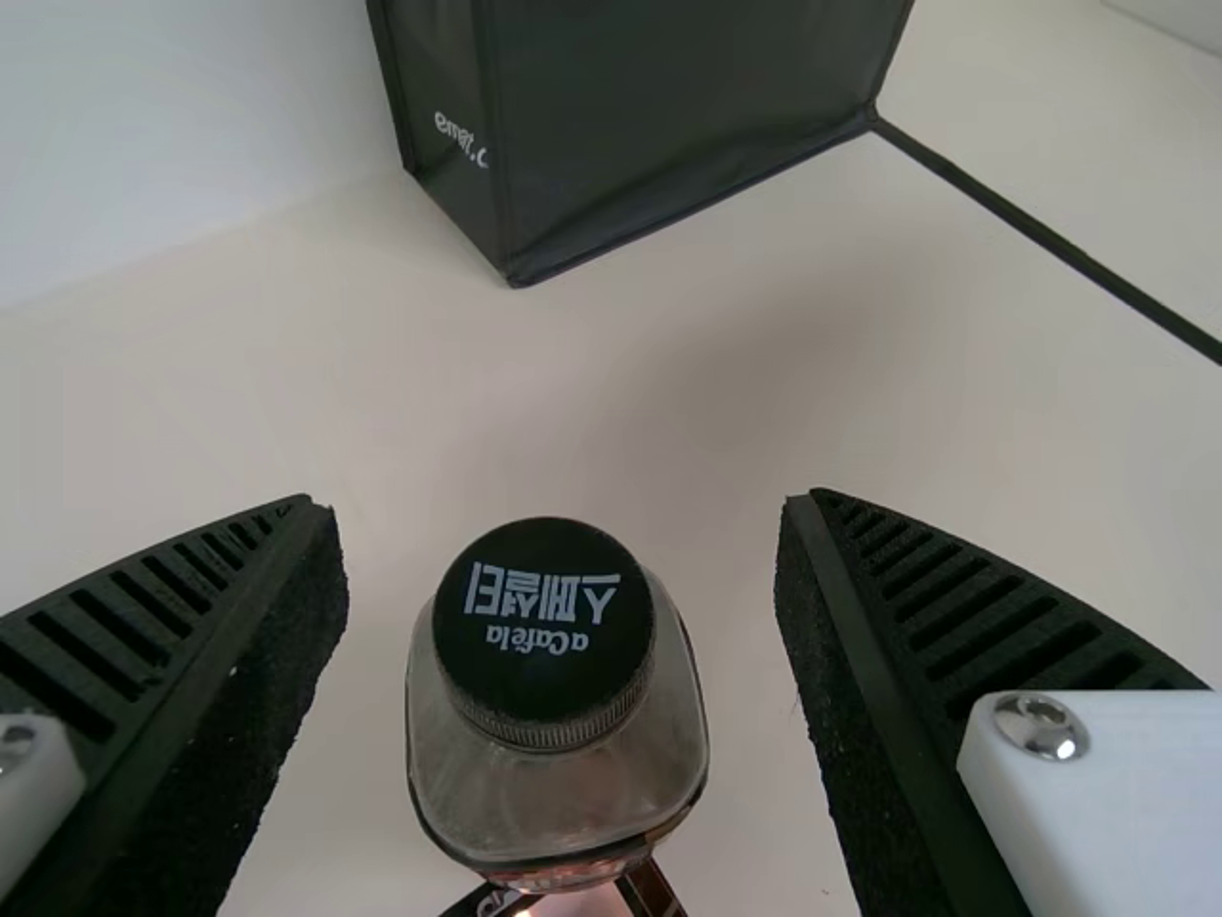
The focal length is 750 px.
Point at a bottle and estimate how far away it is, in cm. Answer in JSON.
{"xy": [558, 734], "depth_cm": 12.2}
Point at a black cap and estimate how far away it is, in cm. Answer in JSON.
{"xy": [545, 606], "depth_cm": 12.8}
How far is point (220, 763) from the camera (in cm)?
8.0
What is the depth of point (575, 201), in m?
0.394
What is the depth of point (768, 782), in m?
0.270
